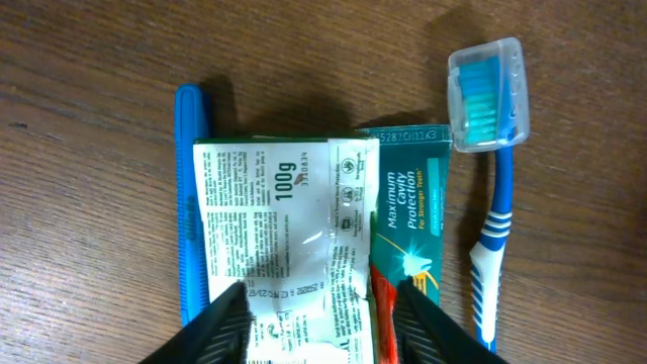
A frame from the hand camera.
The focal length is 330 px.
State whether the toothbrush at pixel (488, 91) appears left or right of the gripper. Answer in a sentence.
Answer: Measured against the claw, the toothbrush at pixel (488, 91) lies right.
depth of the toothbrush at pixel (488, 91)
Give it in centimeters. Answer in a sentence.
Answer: Looking through the camera, the toothbrush at pixel (488, 91) is about 11.2 cm away.
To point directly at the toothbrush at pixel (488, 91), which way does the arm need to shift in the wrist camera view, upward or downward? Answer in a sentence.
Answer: In this camera frame, the fingers aim at the toothbrush at pixel (488, 91) once they move up.
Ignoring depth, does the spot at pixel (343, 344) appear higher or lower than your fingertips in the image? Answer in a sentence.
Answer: The spot at pixel (343, 344) is lower in the image.
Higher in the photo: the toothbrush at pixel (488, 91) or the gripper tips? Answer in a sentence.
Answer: The toothbrush at pixel (488, 91) is higher in the photo.
